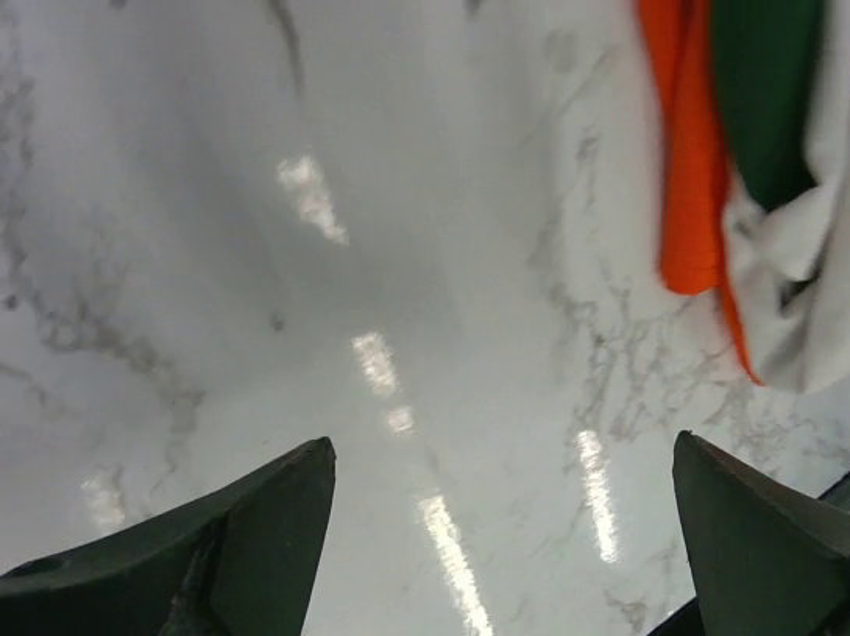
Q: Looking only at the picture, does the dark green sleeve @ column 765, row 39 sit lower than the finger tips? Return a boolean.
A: false
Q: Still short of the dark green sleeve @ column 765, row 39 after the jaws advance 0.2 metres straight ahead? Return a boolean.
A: false
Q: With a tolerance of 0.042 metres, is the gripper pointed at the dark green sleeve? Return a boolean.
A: false
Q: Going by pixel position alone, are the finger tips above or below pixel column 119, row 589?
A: above
